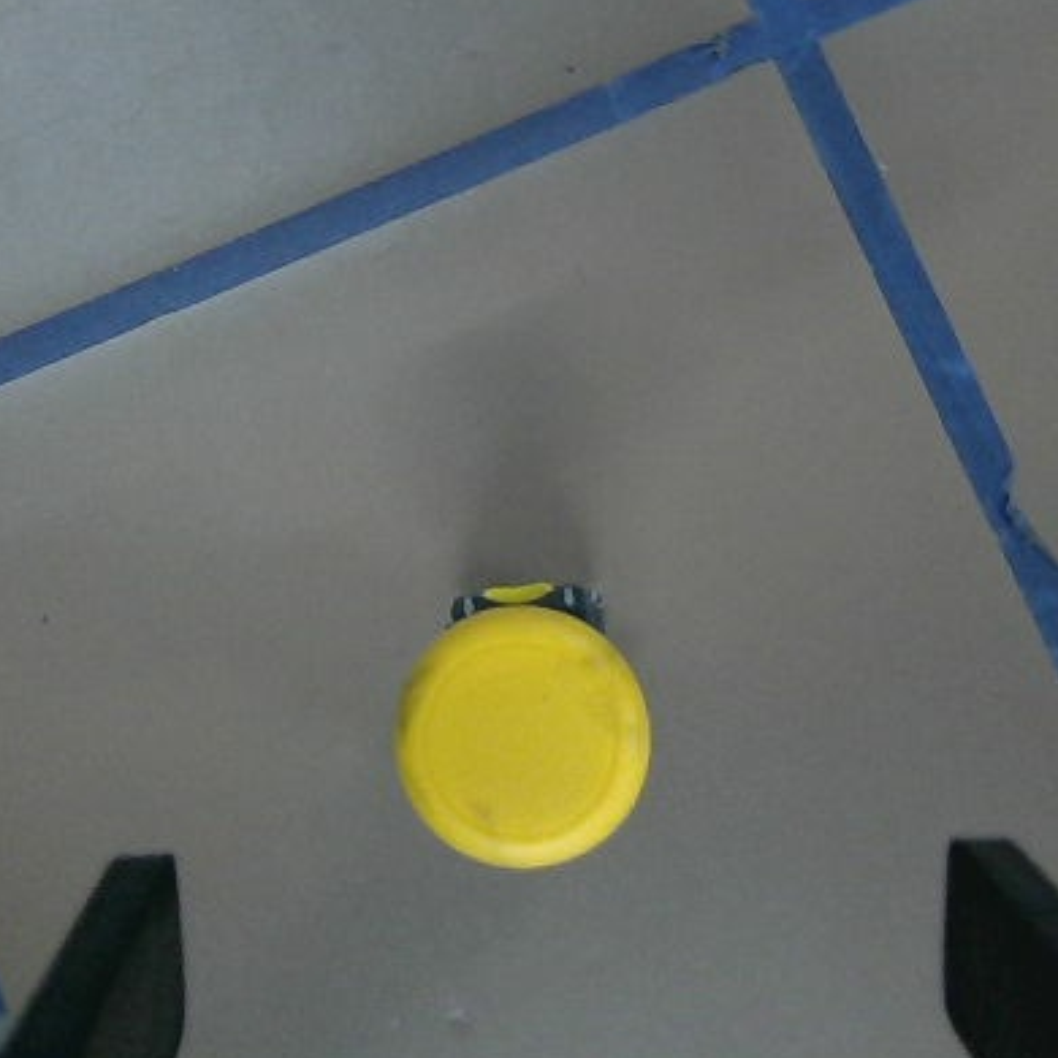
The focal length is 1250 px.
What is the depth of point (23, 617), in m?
0.275
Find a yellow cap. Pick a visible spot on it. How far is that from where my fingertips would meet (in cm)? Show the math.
Where the fingertips would meet: pixel (556, 886), depth ≈ 16.0 cm
Yellow cap: pixel (524, 714), depth ≈ 19.2 cm
Ahead = object depth - fingertip depth = 19.2 - 16.0 = 3.2 cm
Right of the fingertips ≈ -0.3 cm
Down from the fingertips ≈ -1.4 cm
Total distance = √(ahead² + right² + down²) = √(3.2² + (-0.3)² + (-1.4)²) = 3.5 cm
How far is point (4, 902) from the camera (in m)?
0.270
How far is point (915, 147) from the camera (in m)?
0.263
